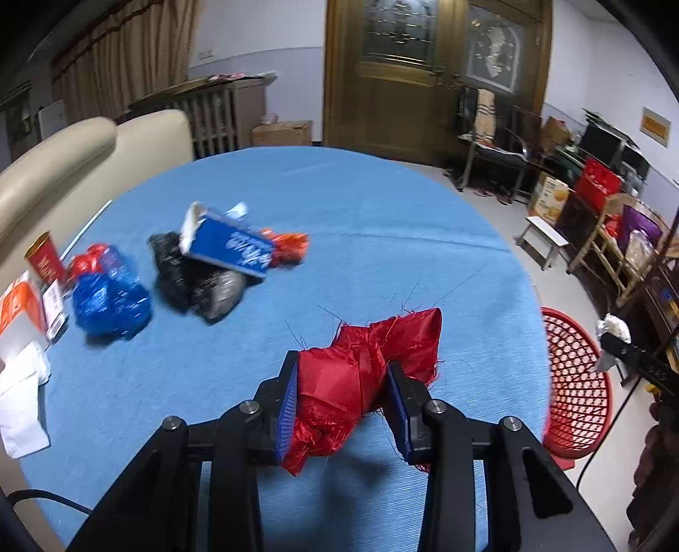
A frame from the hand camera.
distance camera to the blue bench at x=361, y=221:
34.6 cm
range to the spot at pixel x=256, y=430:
6.9 cm
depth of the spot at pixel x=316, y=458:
14.9 cm
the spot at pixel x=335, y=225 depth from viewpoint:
33.6 cm
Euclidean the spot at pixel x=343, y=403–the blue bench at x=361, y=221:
28.5 cm
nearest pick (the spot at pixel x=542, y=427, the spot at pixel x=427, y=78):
the spot at pixel x=542, y=427
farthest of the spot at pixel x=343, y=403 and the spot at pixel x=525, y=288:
the spot at pixel x=525, y=288
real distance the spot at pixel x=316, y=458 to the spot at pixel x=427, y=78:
272.8 cm
